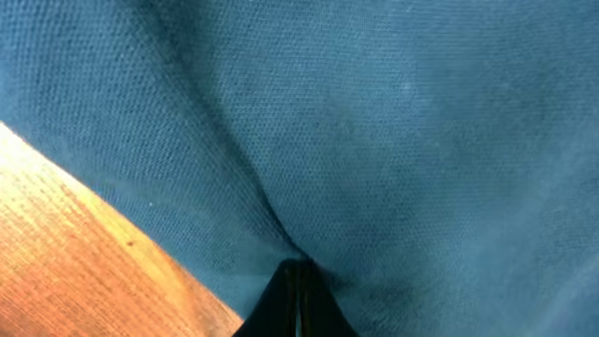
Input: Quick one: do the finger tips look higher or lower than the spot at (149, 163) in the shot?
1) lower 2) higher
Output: 1
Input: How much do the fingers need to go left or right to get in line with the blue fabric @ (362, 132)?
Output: 2.0 centimeters right
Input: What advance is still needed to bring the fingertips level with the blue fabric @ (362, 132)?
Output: 1.7 centimeters
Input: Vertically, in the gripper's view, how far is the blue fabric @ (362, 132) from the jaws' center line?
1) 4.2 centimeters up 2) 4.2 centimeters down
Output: 1
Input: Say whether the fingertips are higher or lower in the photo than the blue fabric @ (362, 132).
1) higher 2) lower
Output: 2
